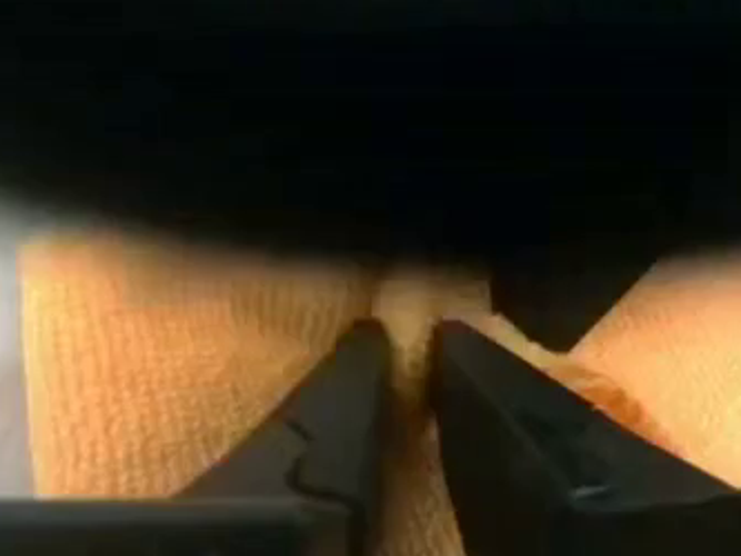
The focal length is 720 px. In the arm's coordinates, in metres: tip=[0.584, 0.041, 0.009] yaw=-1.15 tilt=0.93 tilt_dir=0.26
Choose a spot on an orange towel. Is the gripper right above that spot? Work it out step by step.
Orange towel: at (403, 296)
Going straight down, the gripper lands at: (384, 373)
Gap right in the image ≈ 0.002 m
Gap up in the image ≈ 0.011 m
Image right, in the arm's axes = (cos(yaw), sin(yaw)) = (cos(-1.15), sin(-1.15)) = (0.408, -0.913)
Image up, in the arm's axes = (-sin(yaw), cos(yaw)) = (0.913, 0.408)
Move = gap right × image right + gap up × image up = 0.002 × (0.408, -0.913) + 0.011 × (0.913, 0.408) = (0.011, 0.003) m
Target = tip + move = (0.584, 0.041) + (0.011, 0.003) = (0.595, 0.044) m
Distance to move = √(0.011² + 0.003²) = 0.011 m
Lined up (within 0.02 m)? 0.011 < 0.02, so yes
